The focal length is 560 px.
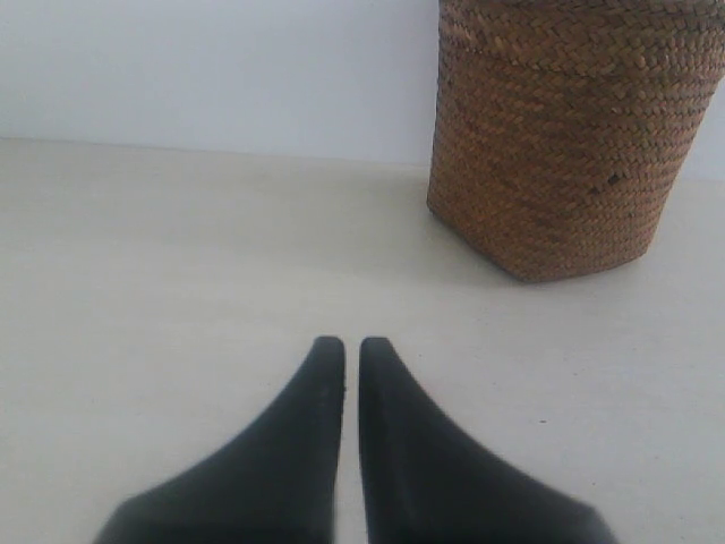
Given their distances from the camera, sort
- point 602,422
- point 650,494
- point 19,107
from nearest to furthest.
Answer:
point 650,494
point 602,422
point 19,107

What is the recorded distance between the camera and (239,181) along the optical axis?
627mm

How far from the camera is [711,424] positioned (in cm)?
36.7

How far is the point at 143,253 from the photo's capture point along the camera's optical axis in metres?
0.49

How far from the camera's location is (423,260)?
0.52 m

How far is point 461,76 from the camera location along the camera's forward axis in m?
0.47

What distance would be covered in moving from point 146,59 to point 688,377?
0.60 m

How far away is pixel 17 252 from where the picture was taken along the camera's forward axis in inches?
19.03

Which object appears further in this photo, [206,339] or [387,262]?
[387,262]

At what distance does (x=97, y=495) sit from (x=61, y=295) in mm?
192

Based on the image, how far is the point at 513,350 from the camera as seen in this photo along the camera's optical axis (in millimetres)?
416

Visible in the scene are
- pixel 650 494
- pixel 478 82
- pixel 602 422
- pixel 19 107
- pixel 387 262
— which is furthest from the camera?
pixel 19 107

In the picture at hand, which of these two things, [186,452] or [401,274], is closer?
[186,452]

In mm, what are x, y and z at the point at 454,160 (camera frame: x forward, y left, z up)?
(521, -88, 81)

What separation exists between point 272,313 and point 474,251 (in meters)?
0.21

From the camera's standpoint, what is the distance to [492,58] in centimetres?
43.1

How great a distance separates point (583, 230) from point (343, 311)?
8.38 inches

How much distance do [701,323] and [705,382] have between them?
0.08 metres

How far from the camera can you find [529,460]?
0.33m

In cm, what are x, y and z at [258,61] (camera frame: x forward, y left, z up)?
(62.3, 11.3, 20.6)

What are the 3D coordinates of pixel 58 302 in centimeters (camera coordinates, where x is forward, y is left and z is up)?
(42.9, 23.0, -4.2)

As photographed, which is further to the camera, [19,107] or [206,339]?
[19,107]

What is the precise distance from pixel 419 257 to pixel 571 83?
7.77 inches
